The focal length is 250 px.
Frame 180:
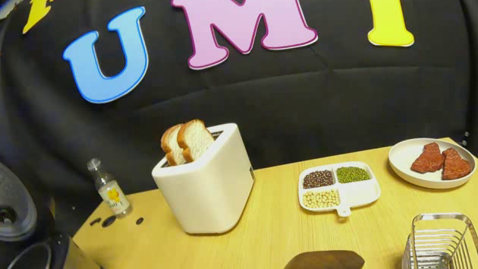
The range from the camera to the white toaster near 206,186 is 15 inches.
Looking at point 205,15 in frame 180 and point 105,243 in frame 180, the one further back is point 205,15 in frame 180.
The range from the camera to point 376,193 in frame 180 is 15 inches.
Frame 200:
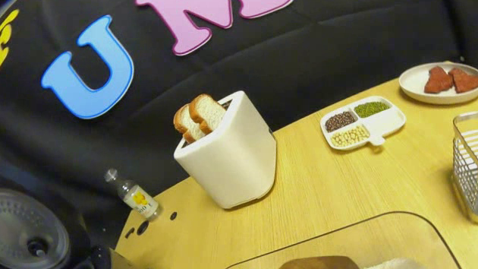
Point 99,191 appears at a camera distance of 28 inches.
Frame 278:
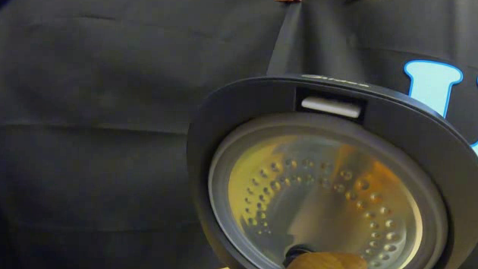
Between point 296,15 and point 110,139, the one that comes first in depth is point 296,15.
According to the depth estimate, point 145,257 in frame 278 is 39 inches from the camera.
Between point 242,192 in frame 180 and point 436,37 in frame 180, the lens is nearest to point 242,192 in frame 180.
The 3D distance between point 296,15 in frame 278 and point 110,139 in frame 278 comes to 33 inches.
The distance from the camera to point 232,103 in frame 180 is 27 inches.
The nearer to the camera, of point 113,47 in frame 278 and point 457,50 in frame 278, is point 457,50 in frame 278.
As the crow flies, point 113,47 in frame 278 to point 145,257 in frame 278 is 41 inches.
